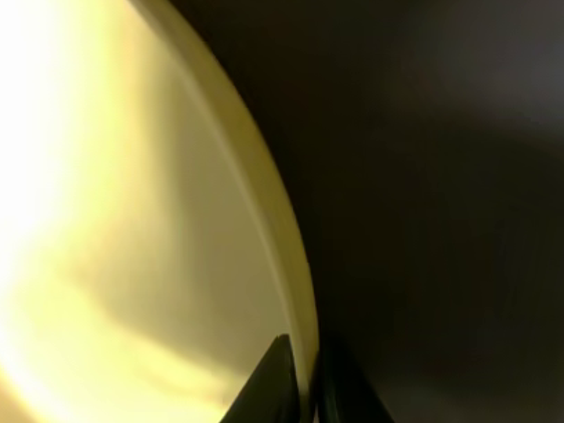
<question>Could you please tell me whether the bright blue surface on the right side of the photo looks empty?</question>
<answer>The area on the right is actually very dark, nearly black, rather than bright blue, and nothing distinct can be seen on it.</answer>
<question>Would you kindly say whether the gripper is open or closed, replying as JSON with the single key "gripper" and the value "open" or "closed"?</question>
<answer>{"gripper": "closed"}</answer>
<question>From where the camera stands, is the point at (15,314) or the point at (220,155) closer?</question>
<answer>The point at (220,155).</answer>
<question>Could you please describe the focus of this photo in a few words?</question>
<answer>Soft and rather blurry</answer>
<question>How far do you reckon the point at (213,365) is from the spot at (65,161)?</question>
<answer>7.0 centimeters.</answer>
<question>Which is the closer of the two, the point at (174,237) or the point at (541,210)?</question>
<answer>The point at (541,210).</answer>
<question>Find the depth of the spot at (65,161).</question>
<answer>12.8 centimeters.</answer>
